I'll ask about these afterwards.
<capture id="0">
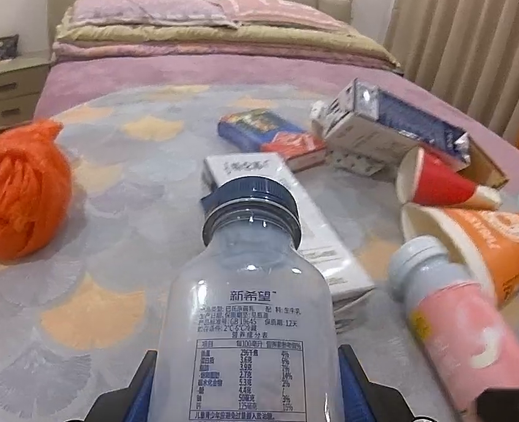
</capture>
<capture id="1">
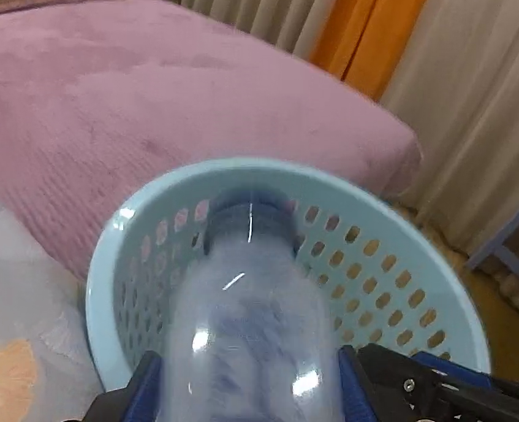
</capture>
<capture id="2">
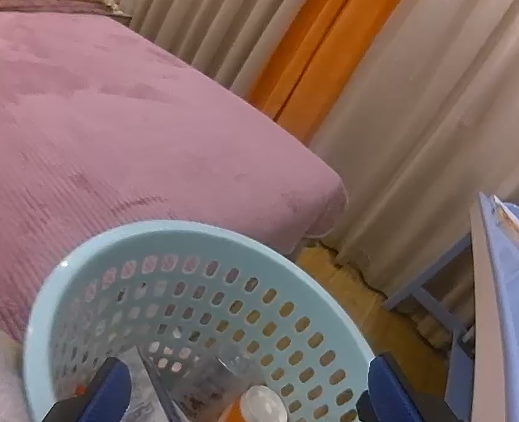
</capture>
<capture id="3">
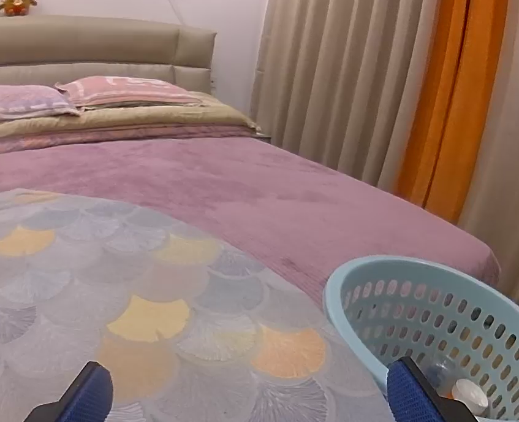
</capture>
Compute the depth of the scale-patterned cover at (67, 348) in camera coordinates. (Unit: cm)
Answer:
18.7 centimeters
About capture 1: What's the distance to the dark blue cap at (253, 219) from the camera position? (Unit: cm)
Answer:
14.8 centimeters
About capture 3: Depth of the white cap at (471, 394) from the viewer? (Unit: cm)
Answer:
35.1 centimeters
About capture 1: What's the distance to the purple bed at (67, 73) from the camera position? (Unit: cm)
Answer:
72.0 centimeters
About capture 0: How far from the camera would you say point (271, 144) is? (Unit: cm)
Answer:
32.9 centimeters
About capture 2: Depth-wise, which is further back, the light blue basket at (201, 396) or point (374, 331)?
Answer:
point (374, 331)
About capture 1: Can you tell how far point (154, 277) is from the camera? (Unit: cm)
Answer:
25.8 centimeters
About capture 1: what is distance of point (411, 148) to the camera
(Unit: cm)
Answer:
111.2 centimeters
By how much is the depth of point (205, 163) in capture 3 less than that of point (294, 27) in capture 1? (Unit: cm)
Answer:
39.2 centimeters
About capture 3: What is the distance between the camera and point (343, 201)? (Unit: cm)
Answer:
118.6 centimeters
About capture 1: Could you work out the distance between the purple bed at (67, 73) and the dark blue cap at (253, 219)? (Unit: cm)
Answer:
77.4 centimeters
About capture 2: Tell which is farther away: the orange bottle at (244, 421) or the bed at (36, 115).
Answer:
the bed
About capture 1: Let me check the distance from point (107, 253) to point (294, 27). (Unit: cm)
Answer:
184.7 centimeters
